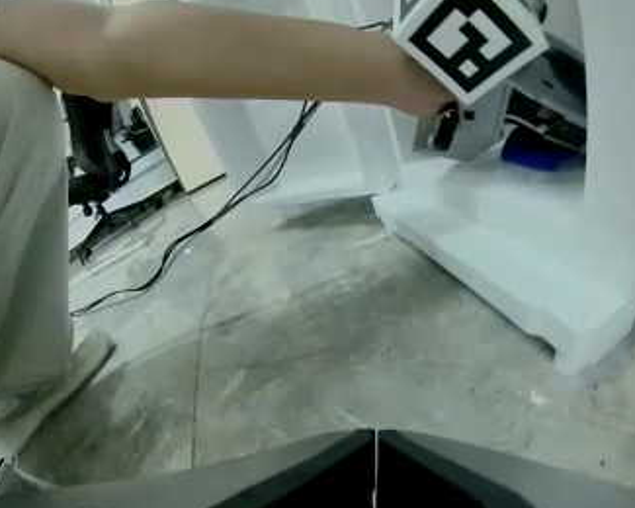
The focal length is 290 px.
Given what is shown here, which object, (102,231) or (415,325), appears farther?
(102,231)

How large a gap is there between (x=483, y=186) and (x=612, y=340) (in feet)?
0.516

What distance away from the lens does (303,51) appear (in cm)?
18.8

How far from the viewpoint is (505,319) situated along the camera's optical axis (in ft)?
0.643

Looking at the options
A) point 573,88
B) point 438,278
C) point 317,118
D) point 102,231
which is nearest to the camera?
point 573,88

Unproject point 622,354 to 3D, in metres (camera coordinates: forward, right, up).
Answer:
(0.125, 0.199, -0.062)

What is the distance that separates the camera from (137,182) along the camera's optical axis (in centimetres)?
223.3

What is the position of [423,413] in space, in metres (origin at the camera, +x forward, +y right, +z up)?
(0.164, 0.066, -0.102)

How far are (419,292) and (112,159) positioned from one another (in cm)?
212.8

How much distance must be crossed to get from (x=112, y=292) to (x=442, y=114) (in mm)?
850

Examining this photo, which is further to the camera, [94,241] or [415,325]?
[94,241]

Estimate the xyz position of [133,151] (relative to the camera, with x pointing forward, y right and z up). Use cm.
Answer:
(214.7, -142.7, 80.7)

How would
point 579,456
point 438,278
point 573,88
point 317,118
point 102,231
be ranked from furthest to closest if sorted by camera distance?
point 102,231, point 317,118, point 438,278, point 573,88, point 579,456

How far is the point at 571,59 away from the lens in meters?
0.164

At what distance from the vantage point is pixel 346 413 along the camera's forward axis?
188mm

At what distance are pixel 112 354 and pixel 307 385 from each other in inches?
15.02

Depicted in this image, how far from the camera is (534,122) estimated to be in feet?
0.622

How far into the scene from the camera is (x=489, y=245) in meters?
0.206

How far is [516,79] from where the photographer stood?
0.513 feet

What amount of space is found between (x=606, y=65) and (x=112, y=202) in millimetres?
2560

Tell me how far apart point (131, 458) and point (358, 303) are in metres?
0.269

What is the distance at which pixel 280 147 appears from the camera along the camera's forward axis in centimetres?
46.9

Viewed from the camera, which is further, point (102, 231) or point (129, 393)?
point (102, 231)
